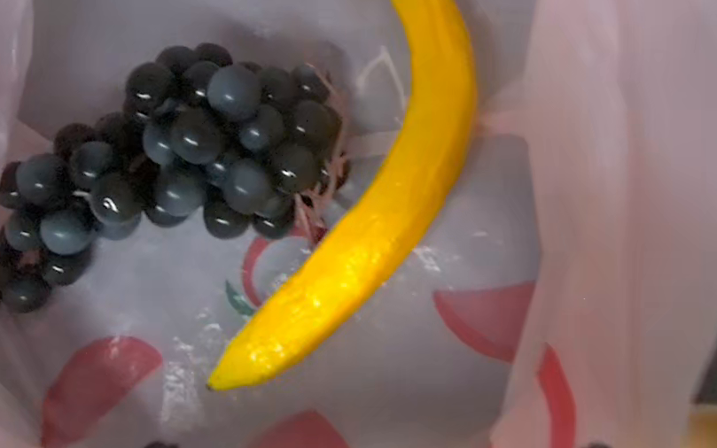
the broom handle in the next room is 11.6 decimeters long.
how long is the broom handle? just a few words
11.6 decimeters
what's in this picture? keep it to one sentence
a yellow banana and a bunch of dark grapes are lying on a pale plastic bag with red printed shapes on it.
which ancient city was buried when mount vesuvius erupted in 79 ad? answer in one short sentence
pompeii was buried by the eruption.
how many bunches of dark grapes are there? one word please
one
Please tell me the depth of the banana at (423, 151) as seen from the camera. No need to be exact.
approximately 0.23 metres
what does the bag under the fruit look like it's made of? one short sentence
it looks like thin, see-through plastic.
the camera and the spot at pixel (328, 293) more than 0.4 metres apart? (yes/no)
no
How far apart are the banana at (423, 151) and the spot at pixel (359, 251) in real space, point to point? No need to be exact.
approximately 0.04 metres
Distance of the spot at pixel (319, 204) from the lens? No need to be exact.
approximately 0.24 metres
